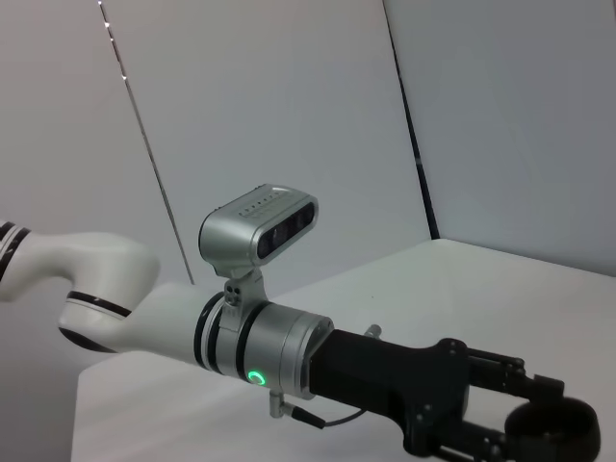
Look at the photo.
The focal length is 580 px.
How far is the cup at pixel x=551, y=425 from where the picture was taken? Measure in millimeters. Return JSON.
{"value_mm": 331}
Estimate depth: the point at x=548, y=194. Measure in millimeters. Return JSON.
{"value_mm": 734}
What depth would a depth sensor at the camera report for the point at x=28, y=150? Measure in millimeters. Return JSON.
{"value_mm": 745}
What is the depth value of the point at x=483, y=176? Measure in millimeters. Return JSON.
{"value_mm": 834}
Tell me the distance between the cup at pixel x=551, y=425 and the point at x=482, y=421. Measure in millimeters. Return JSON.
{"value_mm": 137}
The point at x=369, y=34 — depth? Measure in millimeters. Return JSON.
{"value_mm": 877}
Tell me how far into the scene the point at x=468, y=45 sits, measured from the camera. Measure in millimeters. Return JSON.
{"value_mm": 764}
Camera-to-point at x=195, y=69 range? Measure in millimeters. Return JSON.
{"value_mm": 797}
